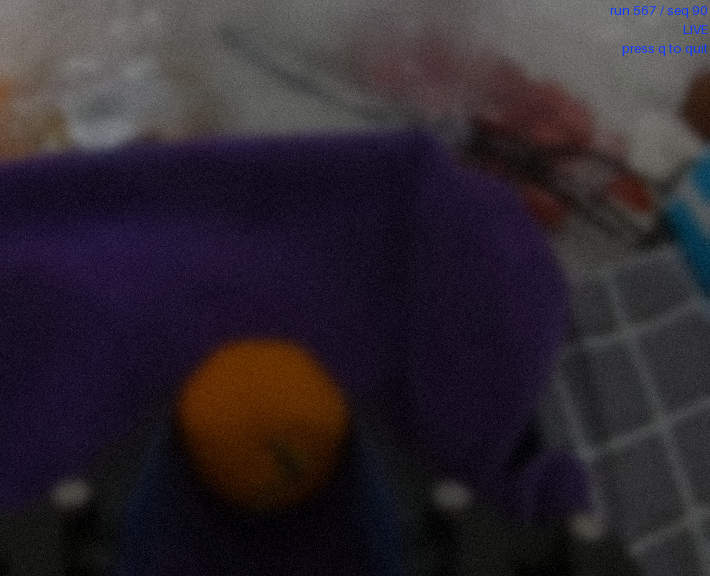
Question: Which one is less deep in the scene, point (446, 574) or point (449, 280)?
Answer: Point (446, 574).

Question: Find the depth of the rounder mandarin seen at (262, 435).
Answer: 9.0 cm.

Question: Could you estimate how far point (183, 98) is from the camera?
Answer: 17.7 cm.

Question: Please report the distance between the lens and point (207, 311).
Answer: 15.6 cm.

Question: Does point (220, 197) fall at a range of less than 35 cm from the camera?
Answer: Yes.

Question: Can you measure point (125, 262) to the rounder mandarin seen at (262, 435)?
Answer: 10.8 cm.

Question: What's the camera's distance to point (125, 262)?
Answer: 16.4 cm.

